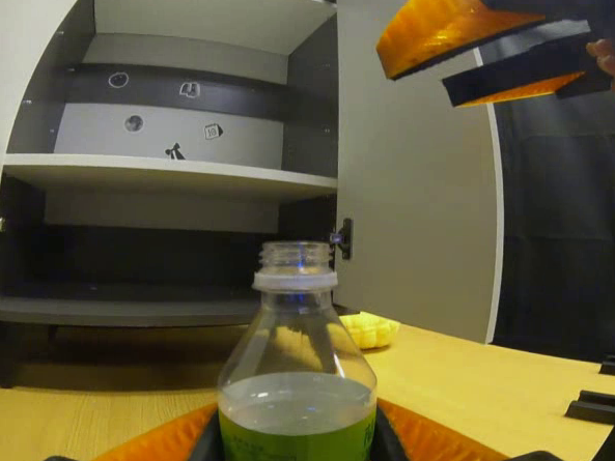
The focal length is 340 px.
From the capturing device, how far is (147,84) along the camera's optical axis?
0.602 metres

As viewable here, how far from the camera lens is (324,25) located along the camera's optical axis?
598mm

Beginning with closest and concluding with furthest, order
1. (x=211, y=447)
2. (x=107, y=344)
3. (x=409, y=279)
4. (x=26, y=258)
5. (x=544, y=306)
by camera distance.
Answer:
(x=211, y=447) → (x=409, y=279) → (x=26, y=258) → (x=107, y=344) → (x=544, y=306)

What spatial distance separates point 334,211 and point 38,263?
58.6 cm

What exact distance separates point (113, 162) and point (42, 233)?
352mm

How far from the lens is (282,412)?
93 millimetres

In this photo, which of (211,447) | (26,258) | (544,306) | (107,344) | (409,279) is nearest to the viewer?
(211,447)

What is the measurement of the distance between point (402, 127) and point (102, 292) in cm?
53.0

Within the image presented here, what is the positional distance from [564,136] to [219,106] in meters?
1.045

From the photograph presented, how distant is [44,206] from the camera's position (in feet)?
1.660

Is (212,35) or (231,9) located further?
(212,35)

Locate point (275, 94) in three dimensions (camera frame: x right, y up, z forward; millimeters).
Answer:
(-74, 372, 736)

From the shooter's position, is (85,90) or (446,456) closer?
(446,456)

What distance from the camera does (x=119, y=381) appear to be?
1.296 feet

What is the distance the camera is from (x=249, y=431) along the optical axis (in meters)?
0.091

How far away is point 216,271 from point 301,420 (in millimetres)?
602

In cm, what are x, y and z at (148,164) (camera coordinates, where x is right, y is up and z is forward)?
(-19.2, 9.4, 36.5)

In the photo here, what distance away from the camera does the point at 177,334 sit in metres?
0.648

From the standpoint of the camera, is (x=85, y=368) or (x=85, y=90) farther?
(x=85, y=90)

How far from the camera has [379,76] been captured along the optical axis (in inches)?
16.23

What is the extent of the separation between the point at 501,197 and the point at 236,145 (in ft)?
1.860

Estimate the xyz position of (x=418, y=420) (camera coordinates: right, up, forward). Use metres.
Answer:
(0.047, -0.087, 0.110)

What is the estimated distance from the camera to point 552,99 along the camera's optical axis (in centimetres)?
82.3
